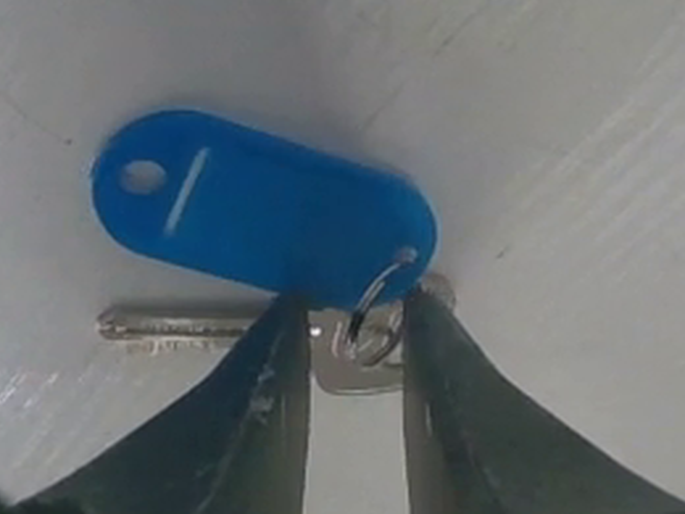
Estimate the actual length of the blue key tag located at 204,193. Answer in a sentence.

I'd put the blue key tag located at 204,193 at 5.0 cm.

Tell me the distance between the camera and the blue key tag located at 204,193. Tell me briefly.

13.7 cm, roughly.

